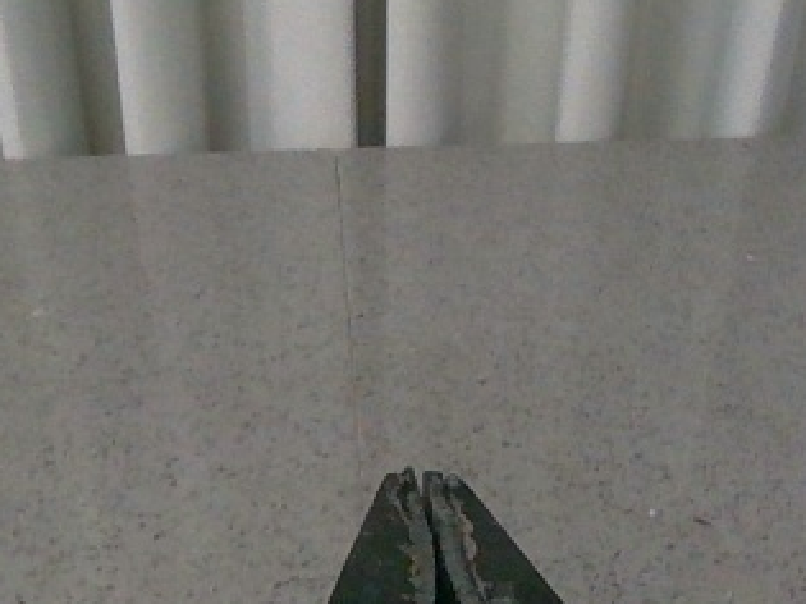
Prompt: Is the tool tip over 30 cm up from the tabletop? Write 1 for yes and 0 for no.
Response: 0

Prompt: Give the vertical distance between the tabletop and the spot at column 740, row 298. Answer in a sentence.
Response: Its height is 0 cm.

